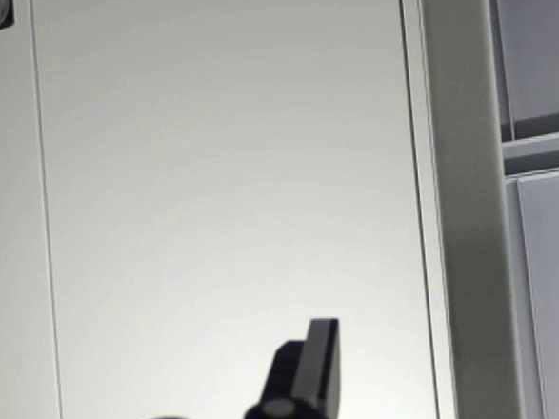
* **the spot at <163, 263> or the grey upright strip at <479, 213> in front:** grey upright strip at <479, 213>
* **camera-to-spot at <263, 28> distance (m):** 0.935
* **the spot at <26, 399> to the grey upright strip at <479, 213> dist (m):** 1.118
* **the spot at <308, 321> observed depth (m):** 0.872
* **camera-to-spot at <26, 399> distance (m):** 1.129
